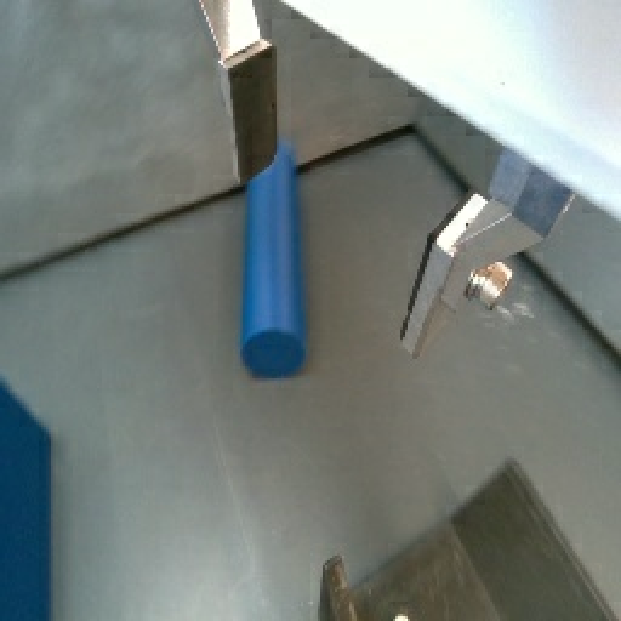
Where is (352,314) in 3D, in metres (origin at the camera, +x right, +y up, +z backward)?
(0.036, 0.000, -0.273)

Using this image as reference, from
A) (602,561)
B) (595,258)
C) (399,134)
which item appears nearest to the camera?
(602,561)

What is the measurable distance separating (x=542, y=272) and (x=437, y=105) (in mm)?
160

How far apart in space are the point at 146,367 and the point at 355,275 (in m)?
0.16

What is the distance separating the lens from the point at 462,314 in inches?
10.70

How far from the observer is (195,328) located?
26.7cm

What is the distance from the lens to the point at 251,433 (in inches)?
9.03

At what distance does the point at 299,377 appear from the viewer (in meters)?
0.25

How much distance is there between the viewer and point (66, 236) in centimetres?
29.7

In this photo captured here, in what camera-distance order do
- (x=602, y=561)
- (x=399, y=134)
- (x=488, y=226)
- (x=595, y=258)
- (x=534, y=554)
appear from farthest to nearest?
(x=399, y=134) > (x=595, y=258) > (x=602, y=561) > (x=534, y=554) > (x=488, y=226)

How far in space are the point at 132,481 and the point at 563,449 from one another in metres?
0.25

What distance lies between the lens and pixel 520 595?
0.17 m

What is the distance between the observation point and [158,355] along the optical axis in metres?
0.26

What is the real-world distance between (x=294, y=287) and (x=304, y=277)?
0.168ft

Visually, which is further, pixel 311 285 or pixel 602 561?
pixel 311 285

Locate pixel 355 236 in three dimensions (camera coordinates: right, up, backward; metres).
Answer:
(0.043, 0.047, -0.312)

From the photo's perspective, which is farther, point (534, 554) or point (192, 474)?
point (192, 474)

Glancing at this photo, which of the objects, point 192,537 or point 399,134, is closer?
point 192,537

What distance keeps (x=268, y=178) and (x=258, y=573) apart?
7.95 inches

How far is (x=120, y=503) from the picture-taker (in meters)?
0.21

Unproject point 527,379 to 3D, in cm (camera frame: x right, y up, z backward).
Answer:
(14.6, -3.2, -24.5)

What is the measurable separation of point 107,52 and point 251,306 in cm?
20.2

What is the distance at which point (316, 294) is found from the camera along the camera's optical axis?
0.925 feet
